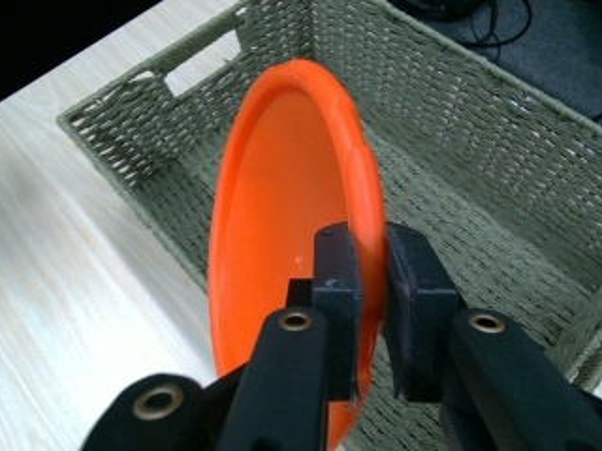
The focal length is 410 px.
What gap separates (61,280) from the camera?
1.311ft

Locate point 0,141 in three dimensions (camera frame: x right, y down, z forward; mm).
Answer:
(-343, -96, 487)

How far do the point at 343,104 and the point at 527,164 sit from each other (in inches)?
10.94

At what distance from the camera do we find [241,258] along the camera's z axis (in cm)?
23.3

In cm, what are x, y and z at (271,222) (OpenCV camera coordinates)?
(-1.5, -0.1, 21.5)

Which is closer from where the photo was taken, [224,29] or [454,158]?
[224,29]

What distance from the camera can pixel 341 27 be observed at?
39.5 cm

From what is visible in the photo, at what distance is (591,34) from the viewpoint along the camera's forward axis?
1.470 m

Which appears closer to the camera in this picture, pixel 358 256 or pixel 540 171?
pixel 358 256

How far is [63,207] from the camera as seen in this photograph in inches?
17.17

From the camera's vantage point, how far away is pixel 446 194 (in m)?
0.381

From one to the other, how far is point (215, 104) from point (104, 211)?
0.157 m

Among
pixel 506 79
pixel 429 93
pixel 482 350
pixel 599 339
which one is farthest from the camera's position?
pixel 429 93

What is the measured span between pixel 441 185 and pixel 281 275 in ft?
0.785

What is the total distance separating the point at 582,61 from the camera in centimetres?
142.4

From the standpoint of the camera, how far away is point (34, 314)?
15.29 inches

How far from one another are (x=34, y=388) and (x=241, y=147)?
0.976ft
